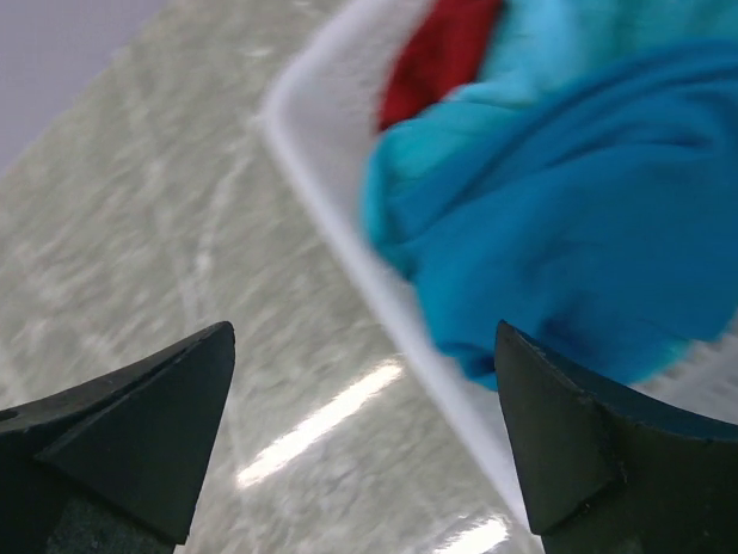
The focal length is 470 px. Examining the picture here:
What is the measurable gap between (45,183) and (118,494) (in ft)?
1.835

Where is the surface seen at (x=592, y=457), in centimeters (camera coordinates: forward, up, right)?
(7.9, -3.1, 3.9)

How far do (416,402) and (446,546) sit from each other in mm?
104

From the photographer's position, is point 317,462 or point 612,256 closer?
point 612,256

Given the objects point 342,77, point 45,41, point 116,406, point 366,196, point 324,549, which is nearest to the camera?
point 116,406

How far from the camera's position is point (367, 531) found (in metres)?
0.358

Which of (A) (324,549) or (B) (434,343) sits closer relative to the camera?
(B) (434,343)

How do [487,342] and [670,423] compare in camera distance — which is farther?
[487,342]

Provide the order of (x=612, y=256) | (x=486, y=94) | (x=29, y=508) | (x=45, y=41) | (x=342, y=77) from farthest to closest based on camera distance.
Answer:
(x=45, y=41), (x=342, y=77), (x=486, y=94), (x=612, y=256), (x=29, y=508)

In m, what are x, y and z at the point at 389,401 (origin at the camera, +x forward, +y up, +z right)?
(0.364, -0.097, 0.016)

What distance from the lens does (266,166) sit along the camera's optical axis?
0.431 m

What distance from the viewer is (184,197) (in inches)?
18.01

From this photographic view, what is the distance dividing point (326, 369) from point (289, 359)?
0.035 metres

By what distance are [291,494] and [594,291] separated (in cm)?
28.1

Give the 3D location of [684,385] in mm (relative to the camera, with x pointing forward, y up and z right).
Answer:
(291, -69, 200)

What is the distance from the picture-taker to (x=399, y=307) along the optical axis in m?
0.268

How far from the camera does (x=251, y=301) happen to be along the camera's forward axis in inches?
16.43

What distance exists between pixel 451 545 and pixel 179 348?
0.298 meters

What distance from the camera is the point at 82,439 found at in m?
0.076

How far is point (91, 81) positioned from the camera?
1.713 ft

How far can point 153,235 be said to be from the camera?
0.464m

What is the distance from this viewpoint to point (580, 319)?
0.284 m

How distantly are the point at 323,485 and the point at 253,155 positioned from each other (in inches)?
11.58
